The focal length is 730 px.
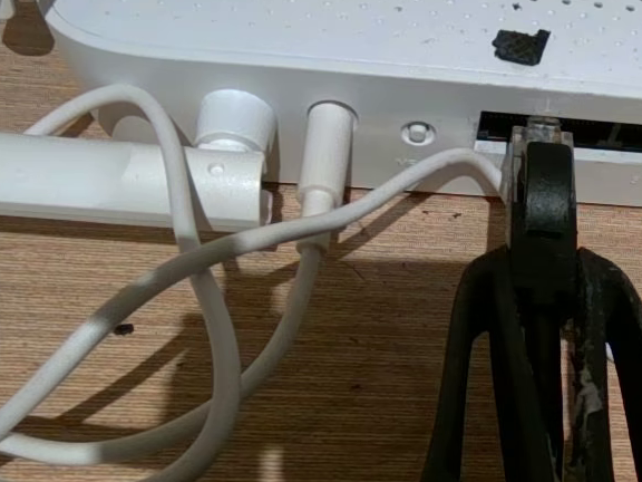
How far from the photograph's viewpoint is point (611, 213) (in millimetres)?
147

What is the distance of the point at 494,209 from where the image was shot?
0.15 meters

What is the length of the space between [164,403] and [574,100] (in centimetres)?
8.8

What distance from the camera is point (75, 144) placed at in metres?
0.13

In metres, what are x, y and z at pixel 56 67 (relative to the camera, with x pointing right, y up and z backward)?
(-0.055, 0.037, -0.176)

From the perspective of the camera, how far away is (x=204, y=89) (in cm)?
13.4

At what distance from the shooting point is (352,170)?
0.15 meters

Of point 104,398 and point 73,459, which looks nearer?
point 73,459

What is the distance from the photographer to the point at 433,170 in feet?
0.44

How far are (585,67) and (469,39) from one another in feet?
0.07

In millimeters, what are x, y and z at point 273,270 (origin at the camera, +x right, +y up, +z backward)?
(-8, -6, -144)

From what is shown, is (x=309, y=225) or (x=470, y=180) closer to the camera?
(x=309, y=225)

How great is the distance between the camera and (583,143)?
0.442ft

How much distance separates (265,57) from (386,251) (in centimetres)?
4.2

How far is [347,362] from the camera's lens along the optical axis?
5.20 inches

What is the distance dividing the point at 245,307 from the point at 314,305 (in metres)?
0.01

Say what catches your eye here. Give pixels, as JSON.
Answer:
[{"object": "ethernet cable", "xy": [445, 165]}]
